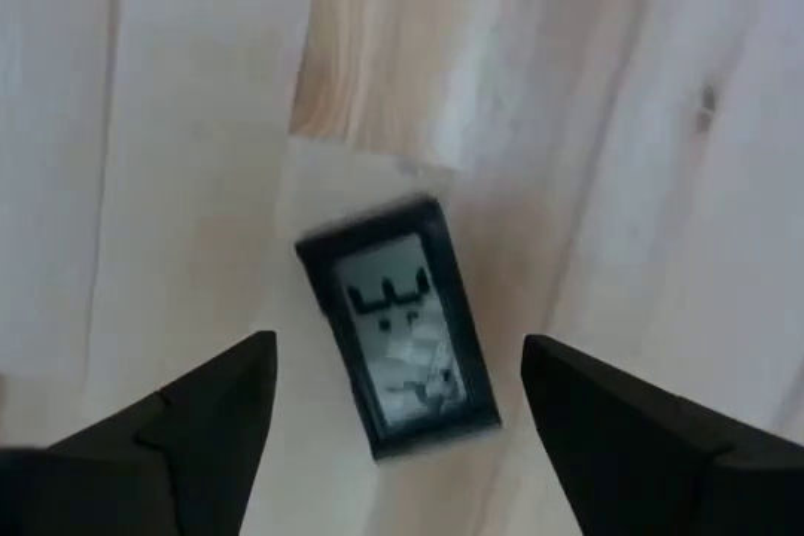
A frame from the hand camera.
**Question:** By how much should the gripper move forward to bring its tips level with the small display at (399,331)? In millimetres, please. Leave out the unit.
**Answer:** 12

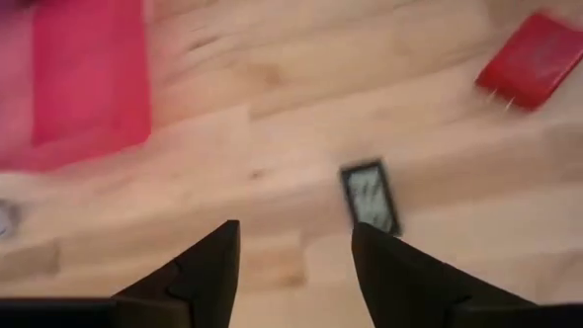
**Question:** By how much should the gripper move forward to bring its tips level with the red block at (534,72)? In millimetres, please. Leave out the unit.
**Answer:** 148

